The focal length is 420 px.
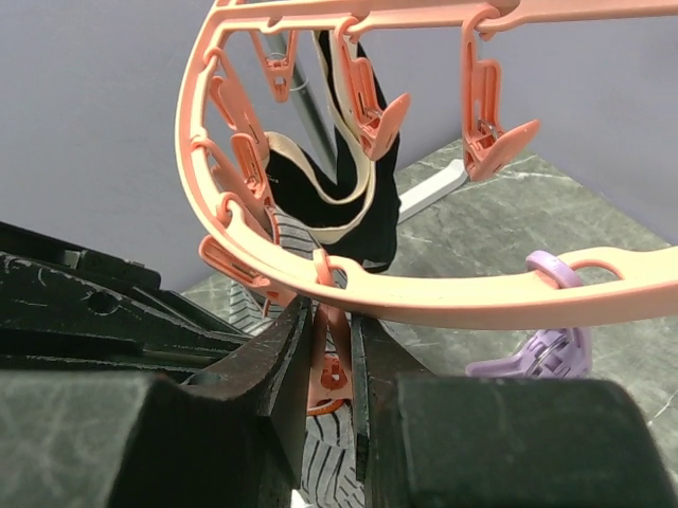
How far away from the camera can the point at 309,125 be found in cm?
44.6

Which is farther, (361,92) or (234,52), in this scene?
(234,52)

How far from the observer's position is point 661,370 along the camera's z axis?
15.62 inches

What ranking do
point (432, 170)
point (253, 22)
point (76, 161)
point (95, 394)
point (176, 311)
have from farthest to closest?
point (432, 170), point (76, 161), point (253, 22), point (176, 311), point (95, 394)

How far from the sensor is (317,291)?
0.115m

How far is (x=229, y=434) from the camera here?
0.050 metres

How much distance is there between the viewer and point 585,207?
535 millimetres

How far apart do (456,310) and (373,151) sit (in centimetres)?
12.7

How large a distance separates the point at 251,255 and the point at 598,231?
19.82 inches

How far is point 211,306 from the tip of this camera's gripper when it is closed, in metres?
0.516

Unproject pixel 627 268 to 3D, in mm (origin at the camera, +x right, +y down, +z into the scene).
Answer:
(62, 4, 91)

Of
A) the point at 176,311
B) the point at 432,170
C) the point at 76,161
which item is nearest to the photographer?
the point at 176,311

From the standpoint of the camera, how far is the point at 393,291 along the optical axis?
107mm

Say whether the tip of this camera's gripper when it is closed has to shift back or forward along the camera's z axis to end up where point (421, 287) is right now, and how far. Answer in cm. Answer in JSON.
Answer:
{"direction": "back", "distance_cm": 4.3}

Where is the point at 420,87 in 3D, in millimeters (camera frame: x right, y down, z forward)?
(110, -248, 626)

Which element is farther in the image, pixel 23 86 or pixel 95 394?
pixel 23 86

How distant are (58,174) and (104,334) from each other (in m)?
0.456

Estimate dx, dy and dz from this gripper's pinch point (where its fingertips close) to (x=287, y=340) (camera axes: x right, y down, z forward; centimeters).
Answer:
(-0.9, 0.2, -5.1)

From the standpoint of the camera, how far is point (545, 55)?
0.526 meters

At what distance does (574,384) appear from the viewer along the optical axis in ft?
0.111

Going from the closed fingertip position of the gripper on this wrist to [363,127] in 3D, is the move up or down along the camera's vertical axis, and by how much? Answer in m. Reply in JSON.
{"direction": "up", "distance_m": 0.079}

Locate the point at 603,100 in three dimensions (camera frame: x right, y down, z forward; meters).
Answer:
(0.295, -0.175, 0.475)

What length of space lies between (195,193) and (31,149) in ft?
1.382

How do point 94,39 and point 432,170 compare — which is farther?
point 432,170

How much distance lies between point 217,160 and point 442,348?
1.180ft

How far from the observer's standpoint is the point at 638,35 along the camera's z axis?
1.334 ft

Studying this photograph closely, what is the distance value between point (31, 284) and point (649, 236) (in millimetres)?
579
